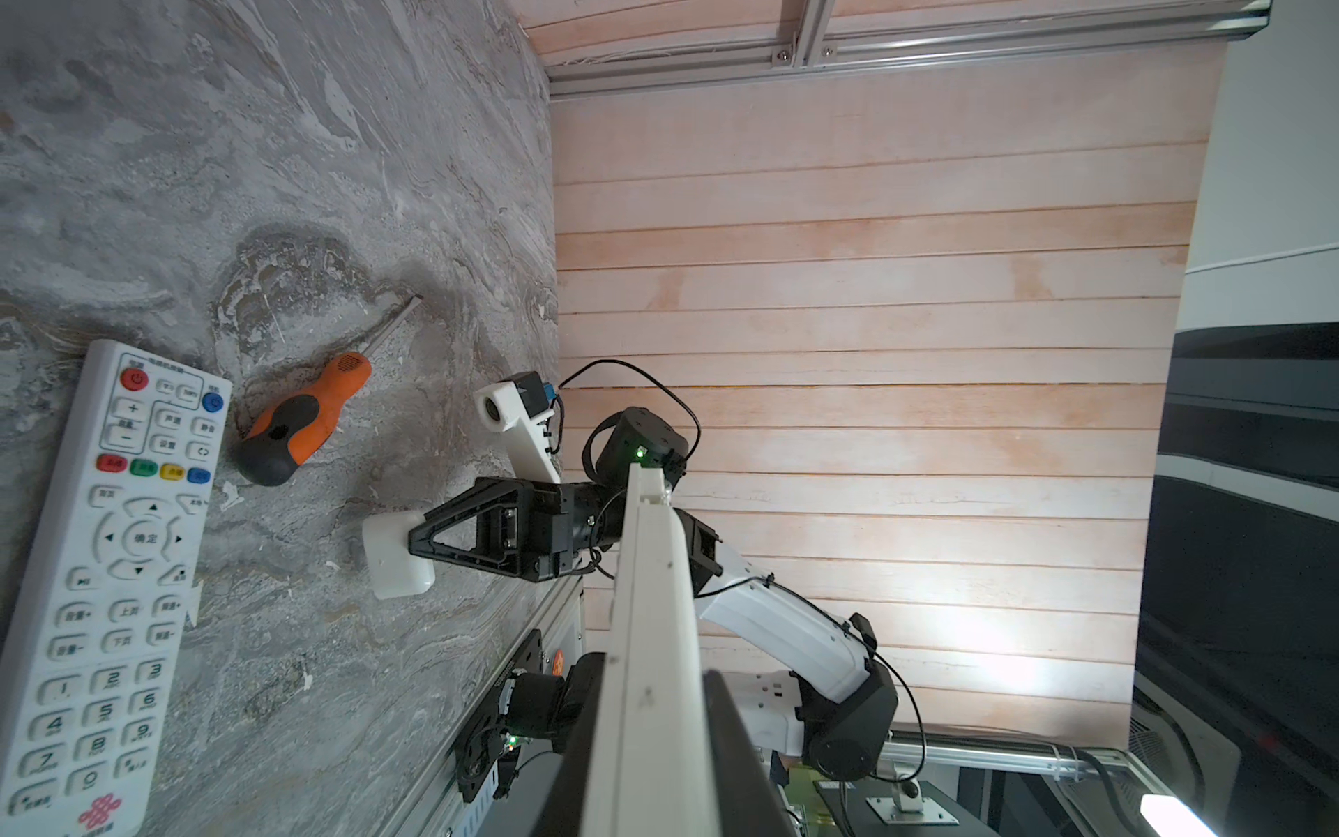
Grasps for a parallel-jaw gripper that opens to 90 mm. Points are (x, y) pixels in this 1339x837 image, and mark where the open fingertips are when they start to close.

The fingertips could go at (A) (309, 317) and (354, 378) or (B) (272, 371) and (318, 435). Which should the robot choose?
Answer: B

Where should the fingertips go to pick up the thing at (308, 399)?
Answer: [[287, 348], [353, 419]]

